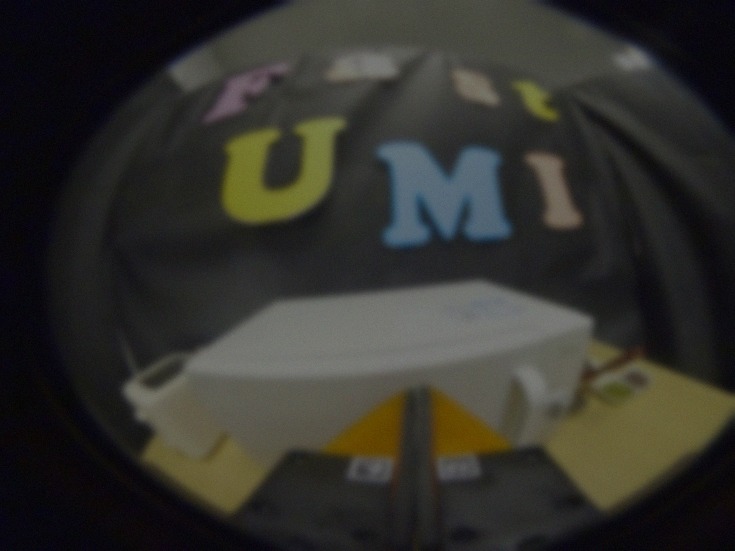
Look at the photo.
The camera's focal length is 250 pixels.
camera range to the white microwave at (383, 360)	169 mm
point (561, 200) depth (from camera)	581 mm
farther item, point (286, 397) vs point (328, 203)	Point (328, 203)
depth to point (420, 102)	551 mm
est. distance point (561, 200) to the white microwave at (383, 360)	820 mm
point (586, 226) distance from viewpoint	580 mm
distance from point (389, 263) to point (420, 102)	566 mm
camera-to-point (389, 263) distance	580 mm
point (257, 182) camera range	547 mm
